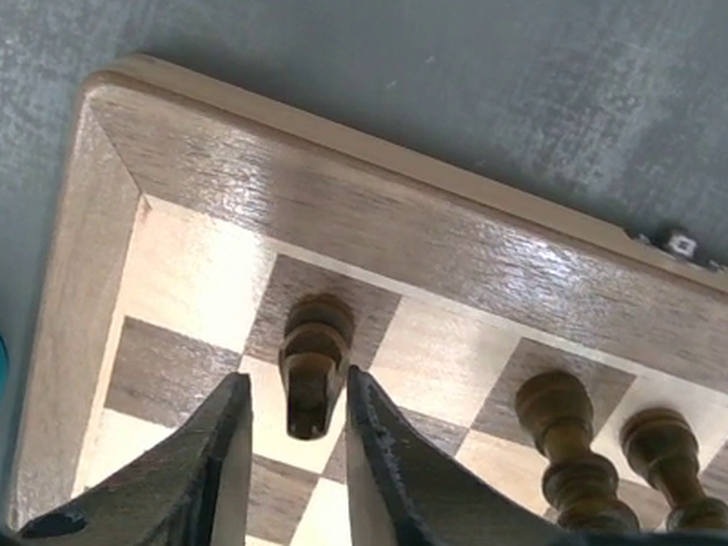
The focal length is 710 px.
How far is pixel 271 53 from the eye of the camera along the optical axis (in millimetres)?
167

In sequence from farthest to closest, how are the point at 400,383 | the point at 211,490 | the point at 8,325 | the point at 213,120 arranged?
the point at 8,325 → the point at 400,383 → the point at 213,120 → the point at 211,490

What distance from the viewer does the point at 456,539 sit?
6.9 centimetres

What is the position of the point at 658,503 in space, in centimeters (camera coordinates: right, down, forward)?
(7.9, 6.2, 19.4)

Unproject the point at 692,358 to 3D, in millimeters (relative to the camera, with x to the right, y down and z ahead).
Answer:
(78, 20, 174)

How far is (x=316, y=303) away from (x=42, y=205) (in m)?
0.081

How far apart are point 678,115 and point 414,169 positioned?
6.5 centimetres

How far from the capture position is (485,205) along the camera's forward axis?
0.160 metres

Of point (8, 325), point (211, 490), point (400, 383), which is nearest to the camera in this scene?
point (211, 490)

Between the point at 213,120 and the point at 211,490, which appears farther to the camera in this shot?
the point at 213,120

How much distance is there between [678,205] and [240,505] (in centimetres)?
13.1

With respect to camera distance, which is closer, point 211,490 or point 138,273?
point 211,490

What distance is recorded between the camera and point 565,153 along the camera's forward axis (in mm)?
177

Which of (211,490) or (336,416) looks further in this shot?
(336,416)

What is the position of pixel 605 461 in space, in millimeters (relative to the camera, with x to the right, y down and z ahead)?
(50, 40, 151)

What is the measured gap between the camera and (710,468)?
188 millimetres

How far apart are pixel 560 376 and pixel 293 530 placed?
0.288 ft

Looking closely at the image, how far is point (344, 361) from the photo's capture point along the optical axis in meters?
0.162

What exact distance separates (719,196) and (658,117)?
27 millimetres

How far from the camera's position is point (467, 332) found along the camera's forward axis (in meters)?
0.172

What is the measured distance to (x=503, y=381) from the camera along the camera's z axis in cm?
17.8

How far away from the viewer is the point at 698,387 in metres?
0.177

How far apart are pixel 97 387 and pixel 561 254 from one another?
12.0cm
